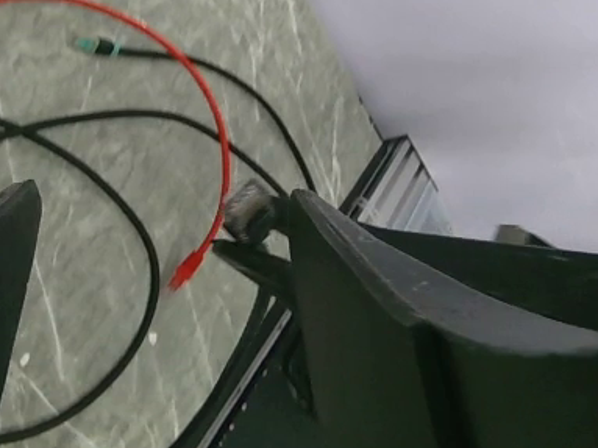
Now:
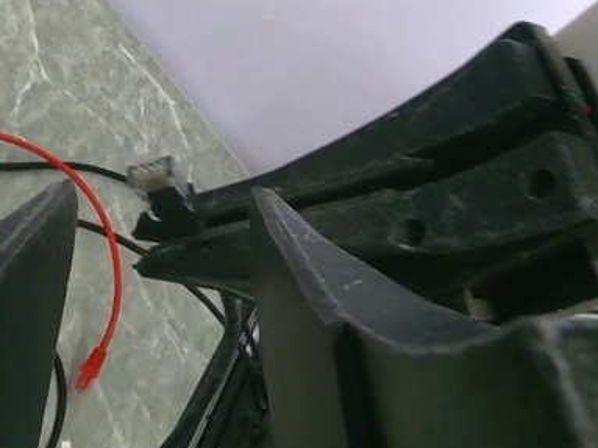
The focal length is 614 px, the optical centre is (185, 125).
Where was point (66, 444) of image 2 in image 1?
[153, 336]
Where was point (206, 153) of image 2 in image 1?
[318, 63]
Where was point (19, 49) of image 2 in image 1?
out of view
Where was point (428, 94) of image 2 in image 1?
moved
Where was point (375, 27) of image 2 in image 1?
out of view
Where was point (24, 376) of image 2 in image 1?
on the gripper
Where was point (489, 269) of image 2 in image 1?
moved
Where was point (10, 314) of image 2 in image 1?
on the gripper
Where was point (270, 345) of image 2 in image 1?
on the gripper
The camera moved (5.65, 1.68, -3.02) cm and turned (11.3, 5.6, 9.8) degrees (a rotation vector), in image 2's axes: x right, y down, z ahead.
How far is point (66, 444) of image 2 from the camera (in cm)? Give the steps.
Match in image 1: (153, 336)
Lens distortion: small
Without the rotation = (153, 336) rotated by (-11.3, -5.6, -9.8) degrees = (138, 493)
Disparity in x = 138 − 66 = 72 px
Pixels from centre = 138 − 185 = -47 px
Depth = (focal length × move right − pixels from centre × move ahead) ÷ disparity = (614 × 5.65 − (-47) × (-3.02)) ÷ 72 = (3469.1 − 141.94) ÷ 72 = 3327.16 ÷ 72 = 46.2 cm
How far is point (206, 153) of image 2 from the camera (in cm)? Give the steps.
Match in image 1: (318, 63)
Lens distortion: small
Without the rotation = (318, 63) rotated by (-11.3, -5.6, -9.8) degrees = (254, 168)
Disparity in x = 254 − 206 = 48 px
Pixels from centre = 254 − 185 = 69 px
Depth = (focal length × move right − pixels from centre × move ahead) ÷ disparity = (614 × 5.65 − 69 × (-3.02)) ÷ 48 = (3469.1 − (-208.38)) ÷ 48 = 3677.48 ÷ 48 = 76.6 cm
